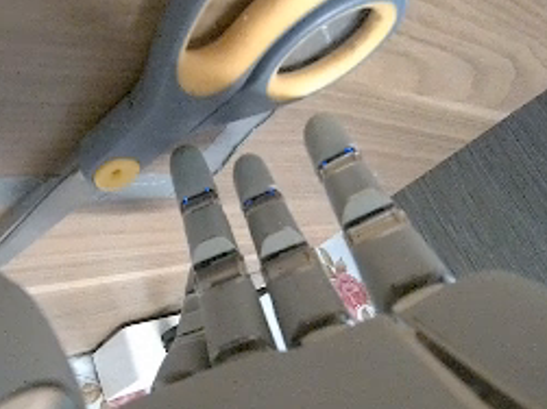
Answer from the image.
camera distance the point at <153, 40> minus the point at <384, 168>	-20.7 centimetres
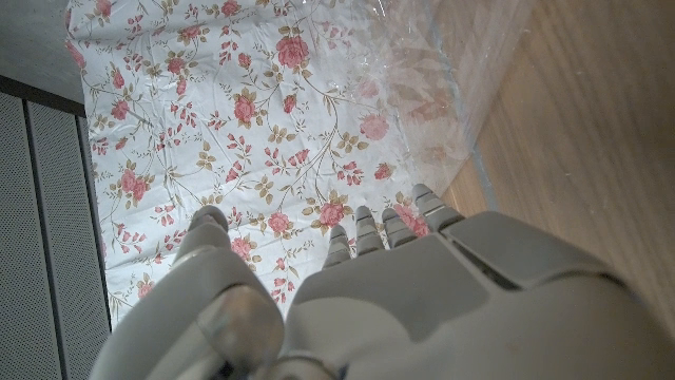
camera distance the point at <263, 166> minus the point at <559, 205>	44.7 centimetres
